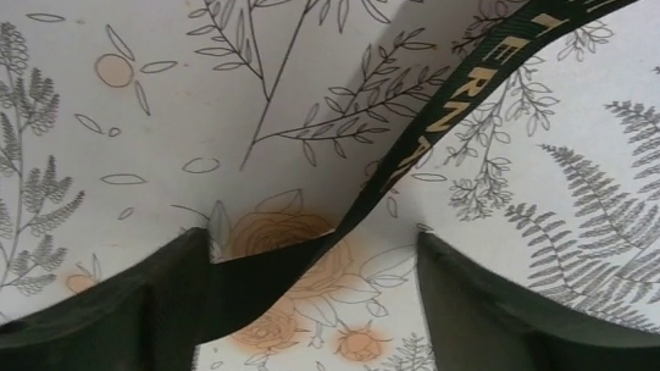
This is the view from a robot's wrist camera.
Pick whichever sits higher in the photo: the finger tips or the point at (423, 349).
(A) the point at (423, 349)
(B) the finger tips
(B)
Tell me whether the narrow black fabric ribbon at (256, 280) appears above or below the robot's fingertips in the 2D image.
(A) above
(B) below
(B)
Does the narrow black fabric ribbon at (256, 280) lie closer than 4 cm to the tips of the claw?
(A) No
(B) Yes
(B)
